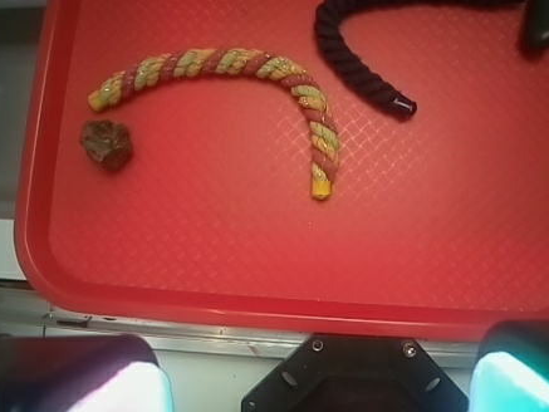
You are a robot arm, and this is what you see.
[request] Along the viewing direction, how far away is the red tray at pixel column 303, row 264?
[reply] 28.7 centimeters.
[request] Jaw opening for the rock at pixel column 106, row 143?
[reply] 3.7 centimeters.
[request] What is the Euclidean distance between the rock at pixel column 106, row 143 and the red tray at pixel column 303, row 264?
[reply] 15.5 centimeters.
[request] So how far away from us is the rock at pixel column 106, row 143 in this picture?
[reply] 27.1 centimeters.
